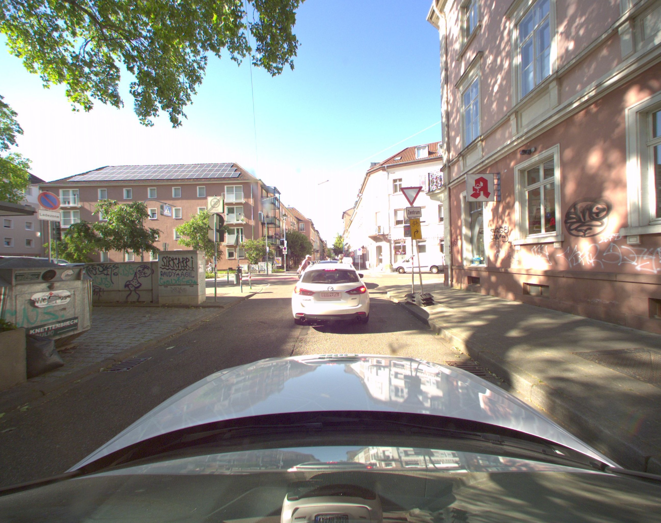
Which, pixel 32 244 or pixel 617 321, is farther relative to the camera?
pixel 32 244

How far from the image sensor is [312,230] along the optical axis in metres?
77.9

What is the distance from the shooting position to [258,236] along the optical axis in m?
33.2

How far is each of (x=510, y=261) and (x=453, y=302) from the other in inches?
76.1

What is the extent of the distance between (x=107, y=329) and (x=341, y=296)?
5.44m

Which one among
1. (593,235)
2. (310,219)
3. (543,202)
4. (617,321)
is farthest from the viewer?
(310,219)

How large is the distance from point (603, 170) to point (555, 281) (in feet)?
7.59

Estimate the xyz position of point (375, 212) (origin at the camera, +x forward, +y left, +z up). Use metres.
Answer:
(30.54, -4.91, 5.73)

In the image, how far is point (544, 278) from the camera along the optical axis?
5787mm

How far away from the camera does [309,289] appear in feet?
17.3

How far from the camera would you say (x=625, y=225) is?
13.8 ft

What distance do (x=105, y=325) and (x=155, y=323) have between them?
3.42ft

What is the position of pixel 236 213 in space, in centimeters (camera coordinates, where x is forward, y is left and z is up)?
(3284, 1305, 603)

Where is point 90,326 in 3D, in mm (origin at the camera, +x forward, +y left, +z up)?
(4780, 4730, -1269)

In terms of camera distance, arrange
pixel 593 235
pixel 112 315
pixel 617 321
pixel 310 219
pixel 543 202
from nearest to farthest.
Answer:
pixel 617 321 < pixel 593 235 < pixel 543 202 < pixel 112 315 < pixel 310 219

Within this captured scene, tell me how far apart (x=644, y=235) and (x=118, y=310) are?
12.7 m

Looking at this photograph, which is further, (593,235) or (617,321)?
(593,235)

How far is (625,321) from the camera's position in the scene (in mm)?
4177

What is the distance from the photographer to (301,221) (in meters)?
68.7

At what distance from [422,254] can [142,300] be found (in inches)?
809

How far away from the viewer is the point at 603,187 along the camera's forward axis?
4.54m

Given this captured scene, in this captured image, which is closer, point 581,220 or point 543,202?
point 581,220

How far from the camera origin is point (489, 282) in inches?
310
